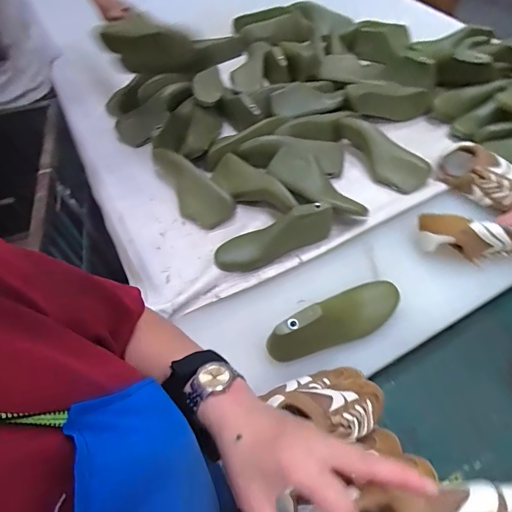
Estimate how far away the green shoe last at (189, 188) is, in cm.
79.4
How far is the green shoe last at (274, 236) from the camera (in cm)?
69.1
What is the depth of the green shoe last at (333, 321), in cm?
58.3
